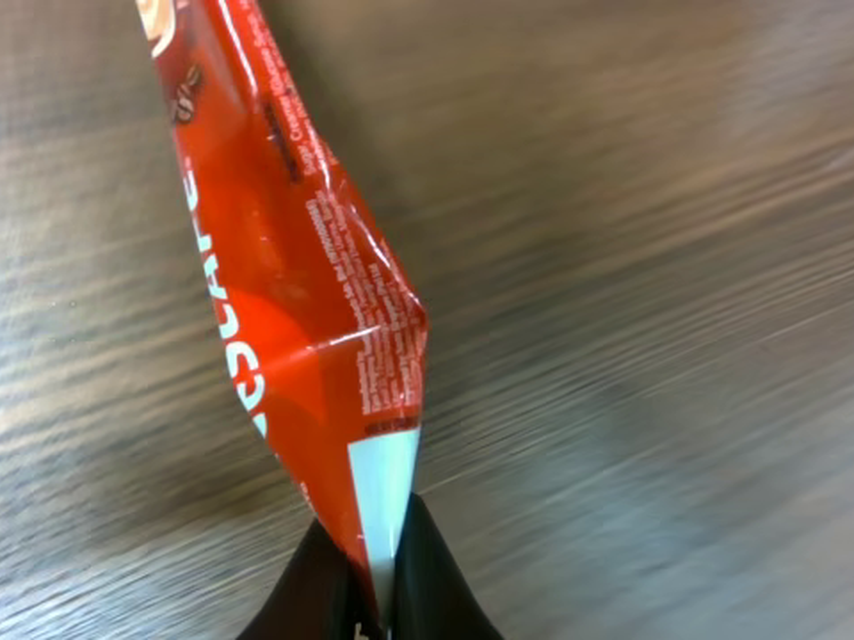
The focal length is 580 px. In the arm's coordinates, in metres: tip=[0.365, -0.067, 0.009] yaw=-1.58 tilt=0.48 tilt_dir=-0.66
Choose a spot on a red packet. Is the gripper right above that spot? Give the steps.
Red packet: at (322, 319)
Spot straight below the gripper: (341, 483)
Error right in the picture ≈ -0.010 m
Error up in the picture ≈ 0.035 m
Picture right, in the arm's axes = (cos(yaw), sin(yaw)) = (cos(-1.58), sin(-1.58)) = (-0.009, -1.000)
Picture up, in the arm's axes = (-sin(yaw), cos(yaw)) = (1.000, -0.009)
Move = error right × picture right + error up × picture up = -0.010 × (-0.009, -1.000) + 0.035 × (1.000, -0.009) = (0.035, 0.010) m
New position = tip + move = (0.365, -0.067) + (0.035, 0.010) = (0.400, -0.057) m
Length of the move = √(0.035² + 0.010²) = 0.036 m
Lined up (within 0.02 m)? 0.036 ≥ 0.02, so no
